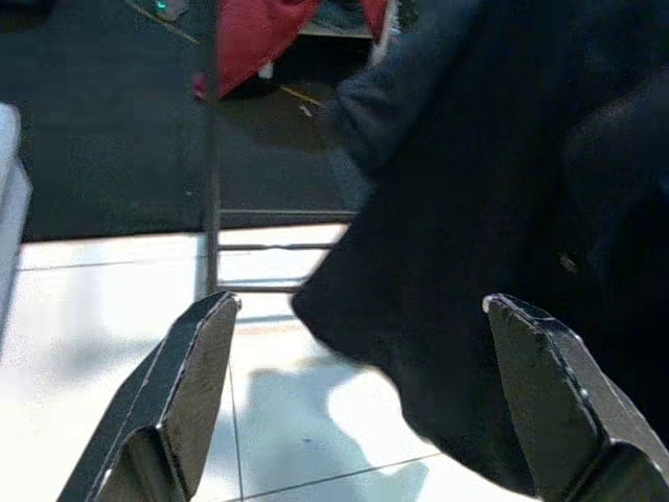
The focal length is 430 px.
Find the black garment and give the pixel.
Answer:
(492,209)

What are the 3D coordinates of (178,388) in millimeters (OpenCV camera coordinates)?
(-27, 24, 73)

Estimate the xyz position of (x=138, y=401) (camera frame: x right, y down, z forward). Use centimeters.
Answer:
(-3.2, 2.5, 7.0)

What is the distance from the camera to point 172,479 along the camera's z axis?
0.232 ft

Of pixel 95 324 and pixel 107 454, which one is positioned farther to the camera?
pixel 95 324

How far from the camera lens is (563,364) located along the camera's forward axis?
78 millimetres

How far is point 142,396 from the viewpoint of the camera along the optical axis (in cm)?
7.1

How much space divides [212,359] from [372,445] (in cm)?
81.6

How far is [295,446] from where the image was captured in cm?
79.0

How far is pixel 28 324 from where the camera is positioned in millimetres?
836

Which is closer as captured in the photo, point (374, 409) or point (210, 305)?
point (210, 305)

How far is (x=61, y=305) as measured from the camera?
2.865 ft

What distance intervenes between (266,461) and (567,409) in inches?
31.38

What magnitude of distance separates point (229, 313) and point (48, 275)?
1006mm

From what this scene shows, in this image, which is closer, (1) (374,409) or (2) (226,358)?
(2) (226,358)

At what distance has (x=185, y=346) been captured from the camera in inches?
3.17

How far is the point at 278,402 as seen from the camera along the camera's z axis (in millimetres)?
831

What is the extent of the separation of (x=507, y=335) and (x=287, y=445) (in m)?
0.782
